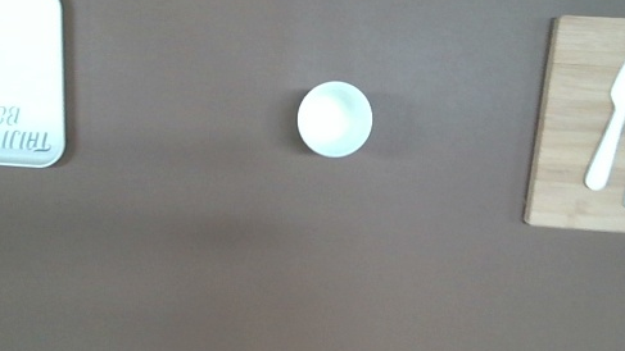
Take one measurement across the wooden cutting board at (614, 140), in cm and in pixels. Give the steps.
Physical span ≈ 23.9 cm
Opposite edges: (611, 230), (619, 19)
Span in pixels = √((619 − 611)² + (230 − 19)²) = 211 px
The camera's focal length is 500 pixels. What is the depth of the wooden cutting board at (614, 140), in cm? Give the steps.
Depth = focal length × physical span ÷ span in pixels = 500 × 23.9 ÷ 211 = 56.6 cm
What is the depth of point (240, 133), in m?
0.597
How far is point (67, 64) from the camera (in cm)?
59.3
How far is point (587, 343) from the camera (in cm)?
61.8
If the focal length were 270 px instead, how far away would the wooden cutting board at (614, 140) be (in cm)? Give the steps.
Depth = focal length × physical span ÷ span in pixels = 270 × 23.9 ÷ 211 = 30.6 cm
